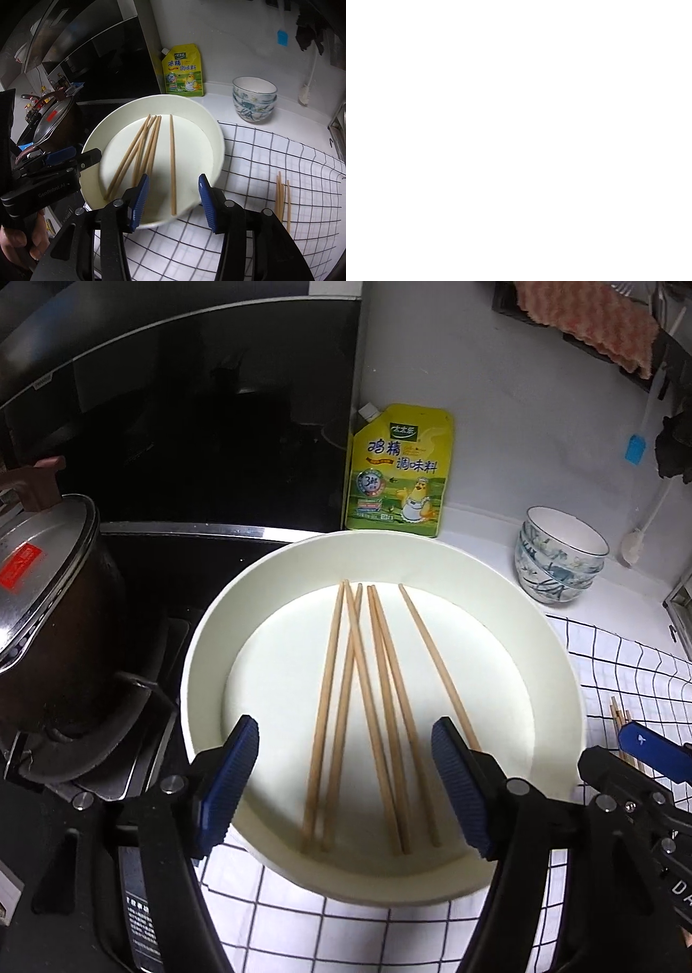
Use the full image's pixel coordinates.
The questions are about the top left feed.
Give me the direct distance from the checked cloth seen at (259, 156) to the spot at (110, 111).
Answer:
about 51.4 centimetres
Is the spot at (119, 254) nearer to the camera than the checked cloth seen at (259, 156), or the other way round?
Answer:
the spot at (119, 254)
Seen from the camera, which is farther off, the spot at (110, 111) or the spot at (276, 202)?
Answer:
the spot at (110, 111)
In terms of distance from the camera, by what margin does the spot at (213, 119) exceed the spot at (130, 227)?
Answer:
about 16.2 centimetres
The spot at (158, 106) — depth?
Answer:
about 32.5 centimetres
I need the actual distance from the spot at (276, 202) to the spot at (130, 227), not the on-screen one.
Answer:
about 26.4 centimetres
